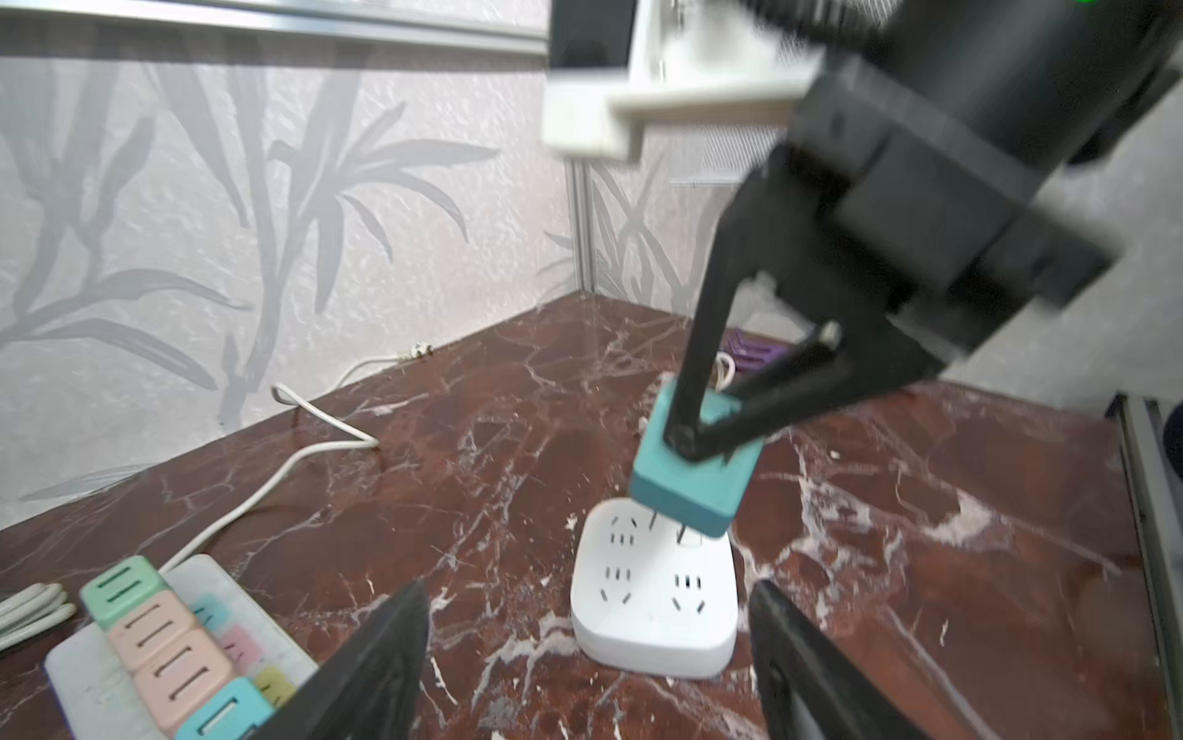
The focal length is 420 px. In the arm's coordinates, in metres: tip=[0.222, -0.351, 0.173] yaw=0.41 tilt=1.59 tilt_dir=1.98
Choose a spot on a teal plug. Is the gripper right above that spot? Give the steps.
Teal plug: at (694, 497)
Spot straight below the gripper: below the picture
Error right in the picture ~ 0.039 m
Error up in the picture ~ 0.057 m
Picture right, in the arm's axes = (cos(yaw), sin(yaw)) = (cos(0.41), sin(0.41)) = (0.917, 0.399)
Picture up, in the arm's axes = (-sin(yaw), cos(yaw)) = (-0.399, 0.917)
Move = error right * picture right + error up * picture up = 0.039 * (0.917, 0.399) + 0.057 * (-0.399, 0.917) = (0.013, 0.068) m
Goal = tip + move = (0.222, -0.351) + (0.013, 0.068) = (0.235, -0.283) m
Distance to move = sqrt(0.013**2 + 0.068**2) = 0.069 m
Lined up (within 0.02 m)? 0.069 >= 0.02, so no
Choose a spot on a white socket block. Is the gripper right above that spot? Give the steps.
White socket block: at (654, 602)
Spot straight below the gripper: below the picture
Error right in the picture ~ 0.030 m
Error up in the picture ~ 0.098 m
Picture right, in the arm's axes = (cos(yaw), sin(yaw)) = (cos(0.41), sin(0.41)) = (0.917, 0.399)
Picture up, in the arm's axes = (-sin(yaw), cos(yaw)) = (-0.399, 0.917)
Move = error right * picture right + error up * picture up = 0.030 * (0.917, 0.399) + 0.098 * (-0.399, 0.917) = (-0.012, 0.102) m
Goal = tip + move = (0.222, -0.351) + (-0.012, 0.102) = (0.210, -0.249) m
Distance to move = sqrt((-0.012)**2 + 0.102**2) = 0.103 m
Lined up (within 0.02 m)? 0.103 >= 0.02, so no
